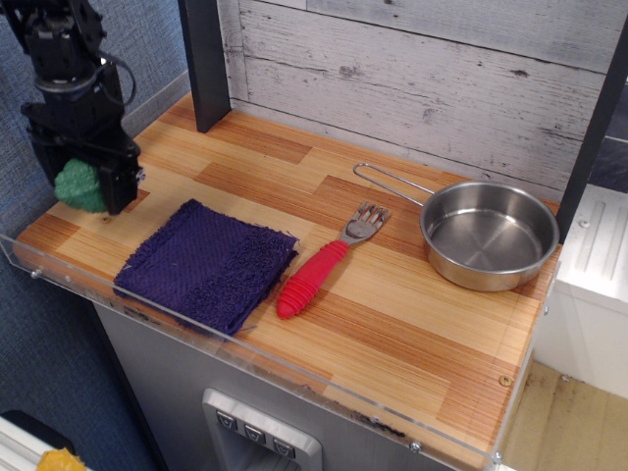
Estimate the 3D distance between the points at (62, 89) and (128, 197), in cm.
10.6
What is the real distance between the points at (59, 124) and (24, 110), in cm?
4.2
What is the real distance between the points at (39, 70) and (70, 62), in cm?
2.2
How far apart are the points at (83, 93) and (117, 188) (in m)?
0.07
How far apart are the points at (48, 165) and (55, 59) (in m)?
0.10
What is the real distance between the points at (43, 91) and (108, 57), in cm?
5.4
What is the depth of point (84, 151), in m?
0.44
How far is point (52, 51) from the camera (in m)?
0.37
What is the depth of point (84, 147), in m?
0.44
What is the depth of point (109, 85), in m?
0.42
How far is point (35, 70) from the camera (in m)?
0.38
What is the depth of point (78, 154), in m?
0.44
